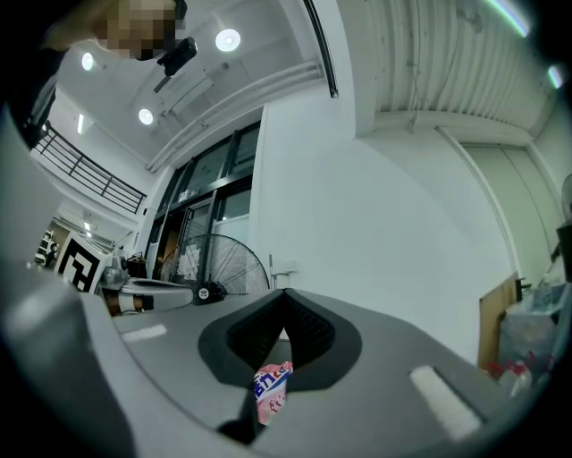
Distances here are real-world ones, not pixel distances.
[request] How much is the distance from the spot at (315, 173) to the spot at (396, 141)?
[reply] About 3.0 feet
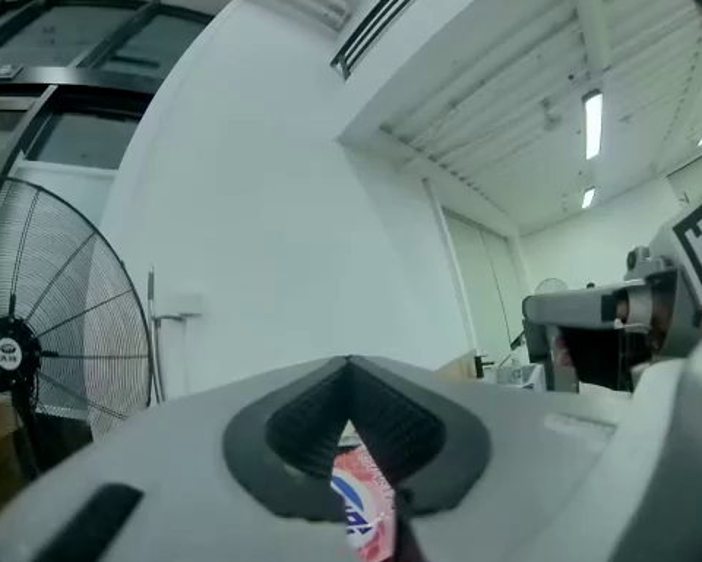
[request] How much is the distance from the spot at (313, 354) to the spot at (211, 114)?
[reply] About 4.3 feet
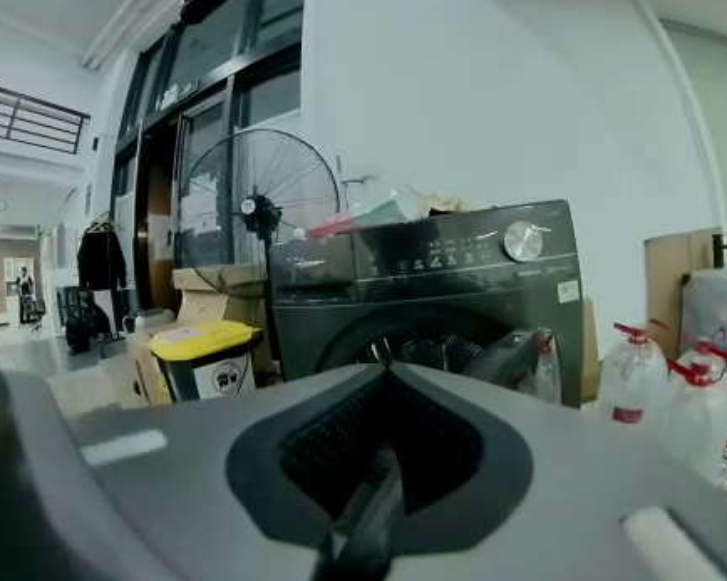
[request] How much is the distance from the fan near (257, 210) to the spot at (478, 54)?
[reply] About 4.5 feet
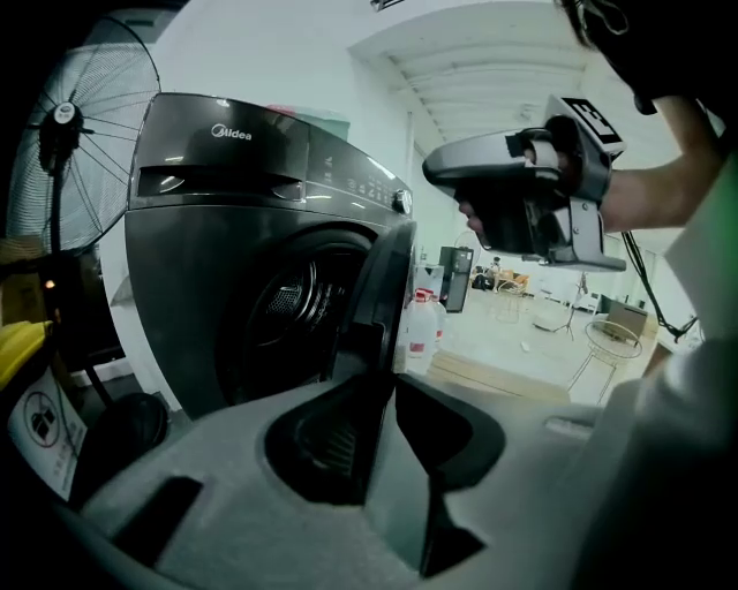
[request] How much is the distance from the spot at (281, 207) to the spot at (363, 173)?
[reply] About 0.6 feet
